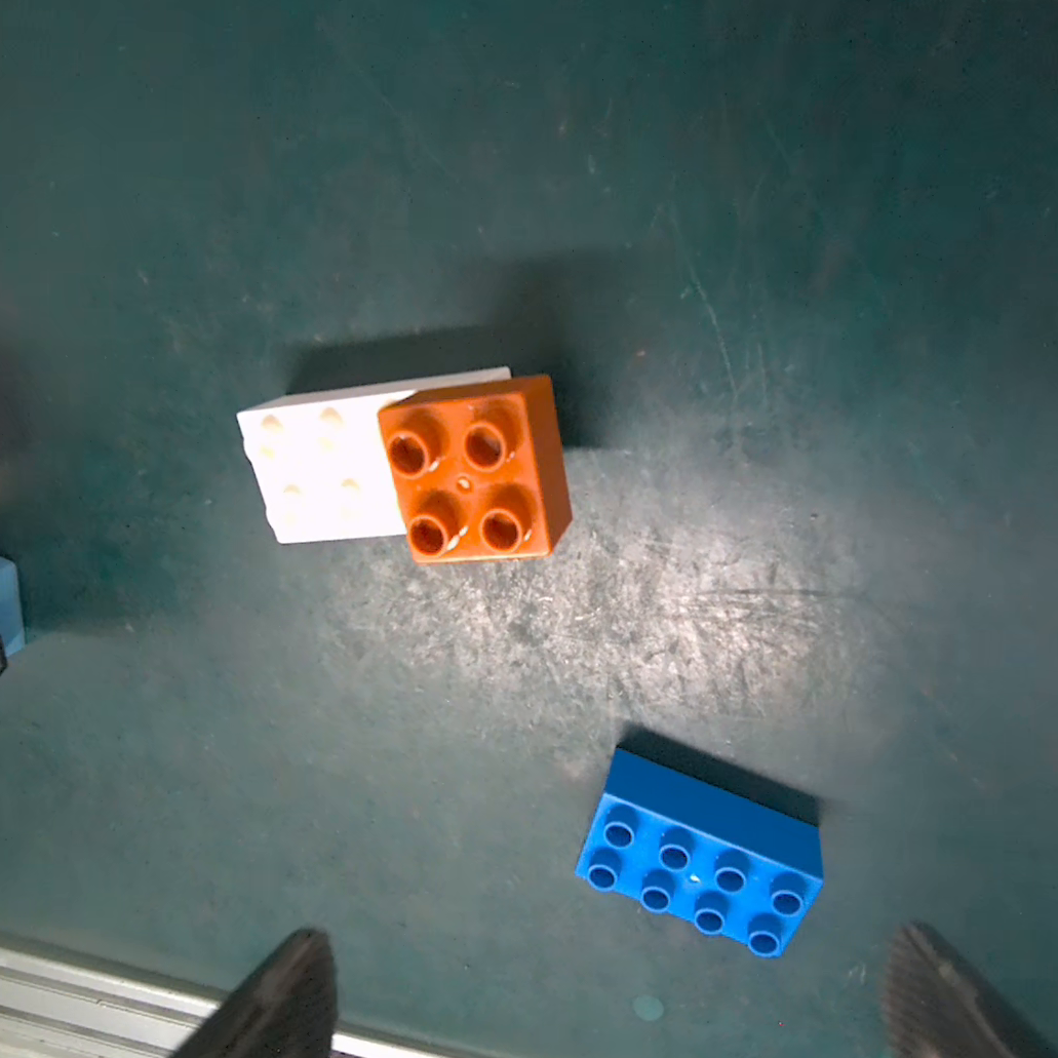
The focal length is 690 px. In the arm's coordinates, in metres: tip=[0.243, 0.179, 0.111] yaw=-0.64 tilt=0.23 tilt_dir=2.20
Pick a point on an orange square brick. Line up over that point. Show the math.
Orange square brick: at (475, 467)
Where the gripper would land: (673, 629)
Offset right in the picture ≈ -0.037 m
Offset up in the picture ≈ 0.051 m
Picture right, in the arm's axes = (cos(yaw), sin(yaw)) = (cos(-0.64), sin(-0.64)) = (0.802, -0.597)
Picture up, in the arm's axes = (-sin(yaw), cos(yaw)) = (0.597, 0.802)
Move = offset right · picture right + offset up · picture up = -0.037 · (0.802, -0.597) + 0.051 · (0.597, 0.802) = (0.001, 0.063) m
Goal = tip + move = (0.243, 0.179) + (0.001, 0.063) = (0.244, 0.242) m
Distance to move = √(0.001² + 0.063²) = 0.063 m
Already lined up (within 0.02 m)? 0.063 ≥ 0.02, so no
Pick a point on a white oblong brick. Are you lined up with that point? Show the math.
White oblong brick: at (311, 474)
Where the gripper would land: (673, 629)
Offset right in the picture ≈ -0.088 m
Offset up in the picture ≈ 0.042 m
Picture right, in the arm's axes = (cos(yaw), sin(yaw)) = (cos(-0.64), sin(-0.64)) = (0.802, -0.597)
Picture up, in the arm's axes = (-sin(yaw), cos(yaw)) = (0.597, 0.802)
Move = offset right · picture right + offset up · picture up = -0.088 · (0.802, -0.597) + 0.042 · (0.597, 0.802) = (-0.046, 0.086) m
Goal = tip + move = (0.243, 0.179) + (-0.046, 0.086) = (0.197, 0.265) m
Distance to move = √((-0.046)² + 0.086²) = 0.098 m
Lined up (within 0.02 m)? 0.098 ≥ 0.02, so no
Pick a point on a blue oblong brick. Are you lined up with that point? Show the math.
Blue oblong brick: at (702, 851)
Where the gripper would land: (673, 629)
Offset right in the picture ≈ 0.013 m
Offset up in the picture ≈ -0.054 m
Picture right, in the arm's axes = (cos(yaw), sin(yaw)) = (cos(-0.64), sin(-0.64)) = (0.802, -0.597)
Picture up, in the arm's axes = (-sin(yaw), cos(yaw)) = (0.597, 0.802)
Move = offset right · picture right + offset up · picture up = 0.013 · (0.802, -0.597) + (-0.054) · (0.597, 0.802) = (-0.022, -0.051) m
Goal = tip + move = (0.243, 0.179) + (-0.022, -0.051) = (0.221, 0.128) m
Distance to move = √((-0.022)² + (-0.051)²) = 0.056 m
Lined up (within 0.02 m)? 0.056 ≥ 0.02, so no
